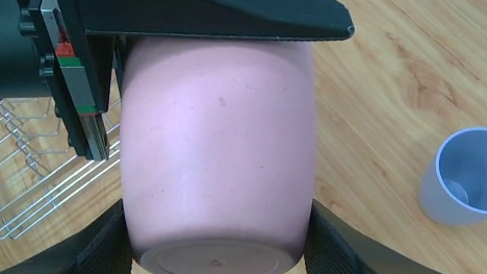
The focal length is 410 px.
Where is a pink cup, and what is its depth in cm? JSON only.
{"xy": [220, 113], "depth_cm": 11.3}
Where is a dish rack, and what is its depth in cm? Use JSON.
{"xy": [4, 156], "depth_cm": 54.6}
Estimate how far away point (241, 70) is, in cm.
11.7
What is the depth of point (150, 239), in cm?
11.3
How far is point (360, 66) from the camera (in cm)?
50.9
